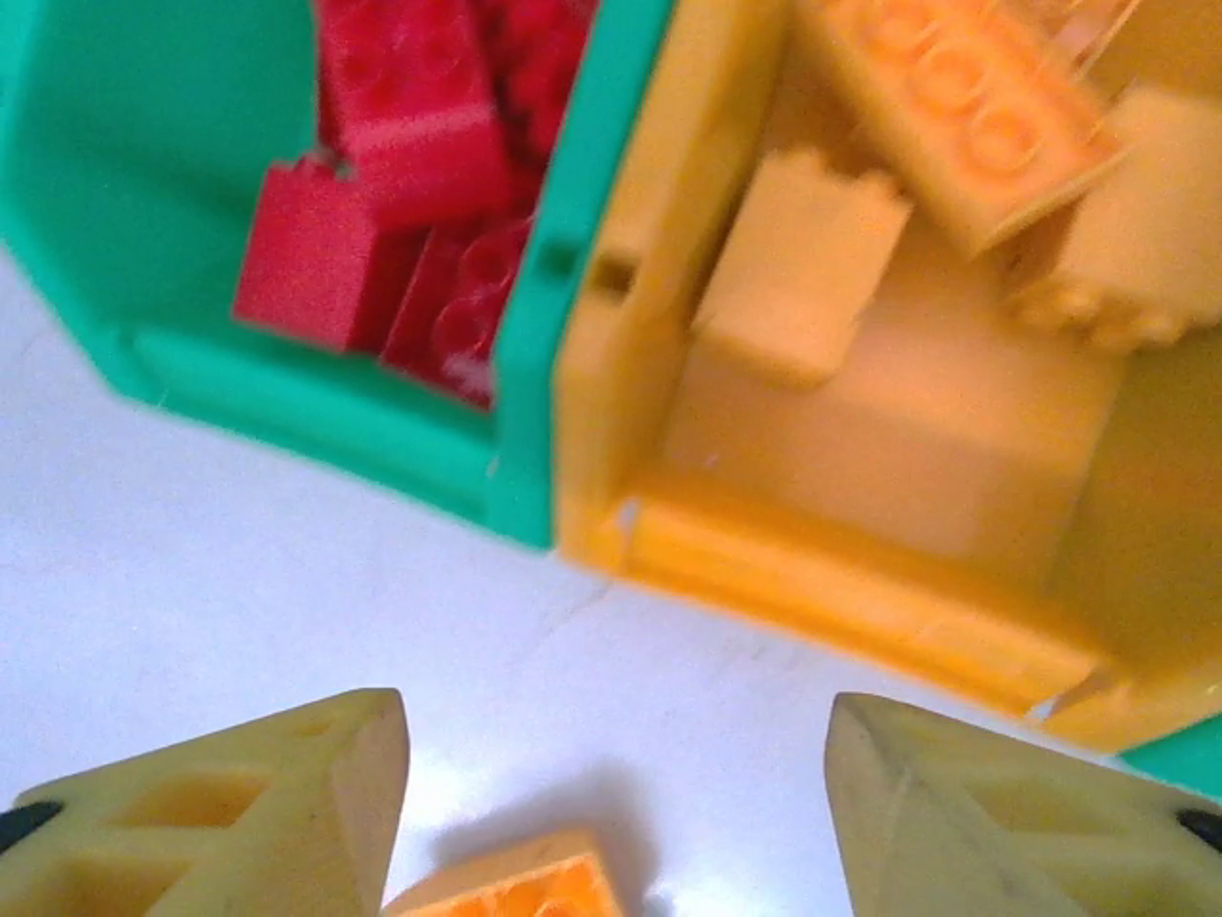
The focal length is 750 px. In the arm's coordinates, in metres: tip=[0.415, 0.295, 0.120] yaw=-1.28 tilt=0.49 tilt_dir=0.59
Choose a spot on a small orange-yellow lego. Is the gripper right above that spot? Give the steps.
Small orange-yellow lego: at (545, 877)
Going straight down, the gripper lands at: (665, 613)
Error right in the picture ≈ -0.030 m
Error up in the picture ≈ -0.069 m
Picture right, in the arm's axes = (cos(yaw), sin(yaw)) = (cos(-1.28), sin(-1.28)) = (0.287, -0.958)
Picture up, in the arm's axes = (-sin(yaw), cos(yaw)) = (0.958, 0.287)
Move = error right * picture right + error up * picture up = -0.030 * (0.287, -0.958) + (-0.069) * (0.958, 0.287) = (-0.075, 0.009) m
Goal = tip + move = (0.415, 0.295) + (-0.075, 0.009) = (0.340, 0.304) m
Length of the move = sqrt((-0.075)^2 + 0.009^2) = 0.076 m
Lined up (within 0.02 m)? 0.076 >= 0.02, so no
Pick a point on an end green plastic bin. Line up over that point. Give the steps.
End green plastic bin: at (146, 113)
Going straight down, the gripper lands at: (665, 613)
Error right in the picture ≈ -0.110 m
Error up in the picture ≈ 0.106 m
Picture right, in the arm's axes = (cos(yaw), sin(yaw)) = (cos(-1.28), sin(-1.28)) = (0.287, -0.958)
Picture up, in the arm's axes = (-sin(yaw), cos(yaw)) = (0.958, 0.287)
Move = error right * picture right + error up * picture up = -0.110 * (0.287, -0.958) + 0.106 * (0.958, 0.287) = (0.070, 0.136) m
Goal = tip + move = (0.415, 0.295) + (0.070, 0.136) = (0.485, 0.431) m
Length of the move = sqrt(0.070^2 + 0.136^2) = 0.153 m
Lined up before the move (within 0.02 m)? 0.153 >= 0.02, so no
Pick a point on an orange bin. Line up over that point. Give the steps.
Orange bin: at (982, 511)
Going straight down, the gripper lands at: (665, 613)
Error right in the picture ≈ 0.073 m
Error up in the picture ≈ 0.021 m
Picture right, in the arm's axes = (cos(yaw), sin(yaw)) = (cos(-1.28), sin(-1.28)) = (0.287, -0.958)
Picture up, in the arm's axes = (-sin(yaw), cos(yaw)) = (0.958, 0.287)
Move = error right * picture right + error up * picture up = 0.073 * (0.287, -0.958) + 0.021 * (0.958, 0.287) = (0.041, -0.064) m
Goal = tip + move = (0.415, 0.295) + (0.041, -0.064) = (0.456, 0.231) m
Length of the move = sqrt(0.041^2 + (-0.064)^2) = 0.076 m
Lined up before the move (within 0.02 m)? 0.076 >= 0.02, so no
